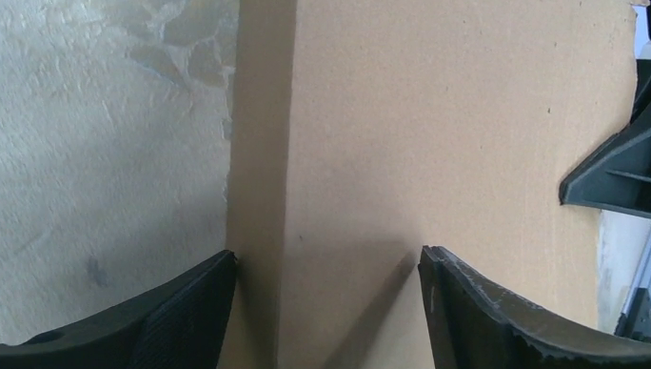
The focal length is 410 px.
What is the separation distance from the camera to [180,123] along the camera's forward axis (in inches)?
6.39

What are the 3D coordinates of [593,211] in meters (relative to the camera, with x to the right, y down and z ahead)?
(0.179, 0.018, 0.258)

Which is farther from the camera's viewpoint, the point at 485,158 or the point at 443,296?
the point at 485,158

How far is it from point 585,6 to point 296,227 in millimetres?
221

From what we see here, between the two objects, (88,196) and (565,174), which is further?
(565,174)

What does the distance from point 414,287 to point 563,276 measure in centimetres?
13.0

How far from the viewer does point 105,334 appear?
76 mm

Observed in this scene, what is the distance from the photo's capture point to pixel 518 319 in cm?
7.9

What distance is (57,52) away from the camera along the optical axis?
0.140 metres

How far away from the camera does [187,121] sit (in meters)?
0.165

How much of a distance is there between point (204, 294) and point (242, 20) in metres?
0.115

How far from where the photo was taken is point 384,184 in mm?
148

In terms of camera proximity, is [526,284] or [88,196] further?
[526,284]

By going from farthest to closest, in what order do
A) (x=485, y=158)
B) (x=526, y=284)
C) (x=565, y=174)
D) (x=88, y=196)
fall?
(x=565, y=174), (x=526, y=284), (x=485, y=158), (x=88, y=196)

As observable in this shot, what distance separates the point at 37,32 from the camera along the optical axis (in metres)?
0.137

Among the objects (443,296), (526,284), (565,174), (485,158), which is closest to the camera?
(443,296)

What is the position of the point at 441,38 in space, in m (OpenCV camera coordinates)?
(0.048, -0.060, 0.164)

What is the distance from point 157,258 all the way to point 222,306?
38 millimetres

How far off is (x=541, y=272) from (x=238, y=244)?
0.544 feet

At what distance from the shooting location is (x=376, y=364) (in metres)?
0.147

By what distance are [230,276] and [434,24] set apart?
0.124 meters

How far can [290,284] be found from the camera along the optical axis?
126 millimetres

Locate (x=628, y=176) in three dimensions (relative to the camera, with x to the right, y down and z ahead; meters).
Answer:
(0.187, -0.005, 0.237)
